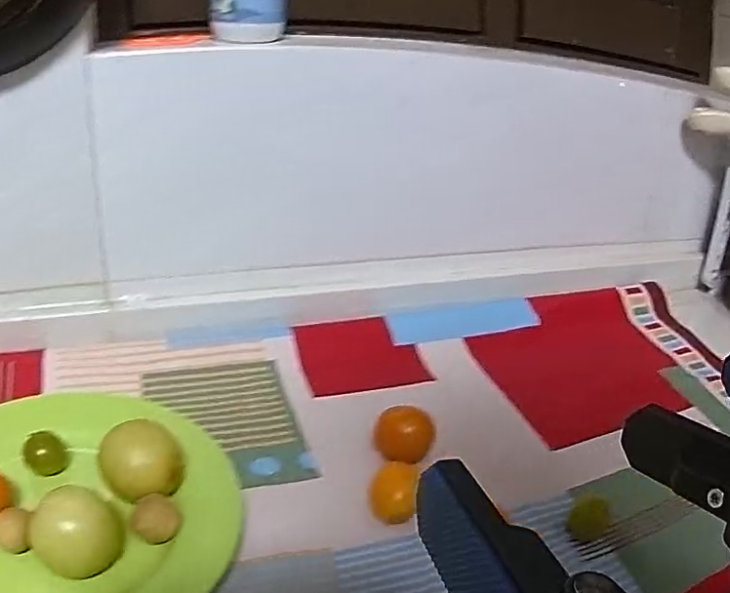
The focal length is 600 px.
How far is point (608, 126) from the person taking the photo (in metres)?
0.570

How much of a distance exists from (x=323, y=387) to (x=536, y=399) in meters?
0.172

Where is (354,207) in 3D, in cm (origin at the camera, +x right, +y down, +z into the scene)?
(-0.7, -7.5, 50.4)

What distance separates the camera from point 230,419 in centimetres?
40.4

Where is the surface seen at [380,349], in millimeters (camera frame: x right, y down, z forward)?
(13, 44, 497)

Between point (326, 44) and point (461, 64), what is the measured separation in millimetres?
118

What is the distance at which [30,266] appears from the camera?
1.372 ft

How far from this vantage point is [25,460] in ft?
1.019

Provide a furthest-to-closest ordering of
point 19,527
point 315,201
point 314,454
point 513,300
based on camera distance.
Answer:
point 513,300
point 315,201
point 314,454
point 19,527

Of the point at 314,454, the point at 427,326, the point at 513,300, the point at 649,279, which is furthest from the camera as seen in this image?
the point at 649,279

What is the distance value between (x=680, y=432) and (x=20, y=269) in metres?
0.453

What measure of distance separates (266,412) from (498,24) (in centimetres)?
43.0

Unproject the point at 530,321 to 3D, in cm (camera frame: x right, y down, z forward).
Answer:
(15.9, 2.3, 55.8)

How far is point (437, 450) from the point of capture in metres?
0.401

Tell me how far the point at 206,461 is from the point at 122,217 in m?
0.208

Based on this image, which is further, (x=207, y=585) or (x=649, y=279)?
(x=649, y=279)

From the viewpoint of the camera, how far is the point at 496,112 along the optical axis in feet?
1.686

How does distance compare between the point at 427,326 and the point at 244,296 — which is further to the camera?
the point at 427,326

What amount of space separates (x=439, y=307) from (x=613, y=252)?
0.785ft

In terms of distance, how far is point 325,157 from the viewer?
18.64 inches

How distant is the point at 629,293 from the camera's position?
617mm

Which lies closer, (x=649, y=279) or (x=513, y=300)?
(x=513, y=300)

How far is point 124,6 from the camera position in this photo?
16.47 inches
